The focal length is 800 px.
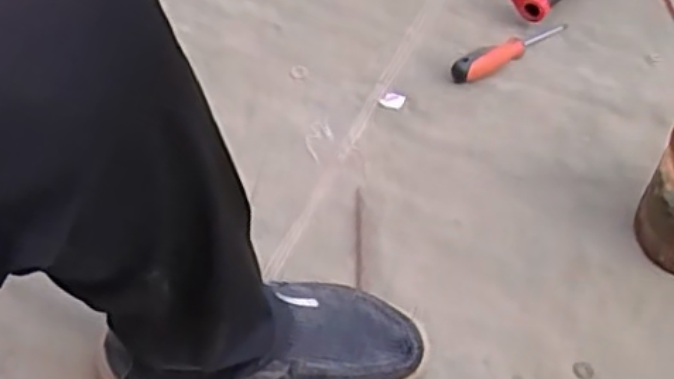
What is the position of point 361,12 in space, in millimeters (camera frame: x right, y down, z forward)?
(32, -233, 1043)

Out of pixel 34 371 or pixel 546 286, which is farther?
pixel 546 286

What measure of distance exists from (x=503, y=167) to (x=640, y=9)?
0.34 m

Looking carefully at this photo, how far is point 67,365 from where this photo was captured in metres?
0.69

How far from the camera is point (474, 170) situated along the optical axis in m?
0.85

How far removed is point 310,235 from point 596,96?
0.39 meters

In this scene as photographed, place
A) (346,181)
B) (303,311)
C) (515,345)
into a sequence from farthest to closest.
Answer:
(346,181), (515,345), (303,311)

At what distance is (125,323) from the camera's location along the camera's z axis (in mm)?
517

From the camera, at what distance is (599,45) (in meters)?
0.97

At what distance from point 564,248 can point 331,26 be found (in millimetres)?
414

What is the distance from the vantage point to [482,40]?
3.231ft

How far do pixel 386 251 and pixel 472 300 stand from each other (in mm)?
98

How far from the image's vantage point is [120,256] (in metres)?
0.38

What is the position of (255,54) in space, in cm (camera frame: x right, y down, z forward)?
(-9.8, -16.1, 95.0)

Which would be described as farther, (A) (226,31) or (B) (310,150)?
(A) (226,31)

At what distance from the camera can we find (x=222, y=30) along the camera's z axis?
38.51 inches

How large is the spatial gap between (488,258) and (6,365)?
1.480ft

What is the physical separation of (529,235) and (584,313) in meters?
0.10

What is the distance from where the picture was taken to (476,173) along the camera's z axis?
2.773 ft

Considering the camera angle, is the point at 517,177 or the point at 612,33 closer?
the point at 517,177

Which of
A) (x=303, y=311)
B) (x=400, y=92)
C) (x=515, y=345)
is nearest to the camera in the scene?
(x=303, y=311)

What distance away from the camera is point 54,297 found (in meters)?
0.75

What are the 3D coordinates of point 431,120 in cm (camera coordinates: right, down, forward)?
(10.6, -7.7, 89.1)
